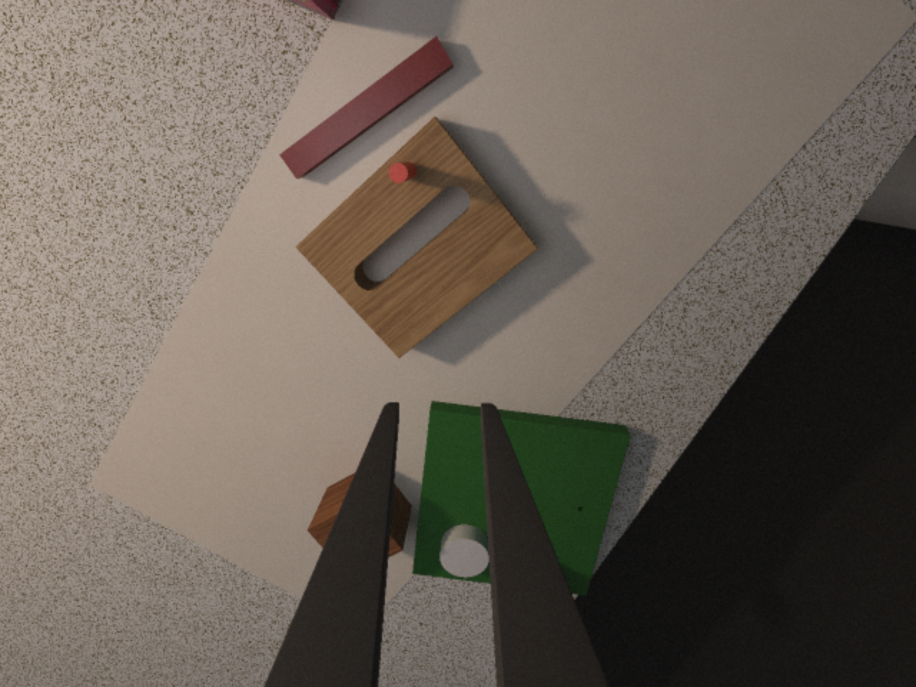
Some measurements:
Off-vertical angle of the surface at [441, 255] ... 90°
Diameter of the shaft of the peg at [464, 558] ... 3.7 centimetres
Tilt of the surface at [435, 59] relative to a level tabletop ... 0°
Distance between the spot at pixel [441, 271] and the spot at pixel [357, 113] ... 10.2 centimetres
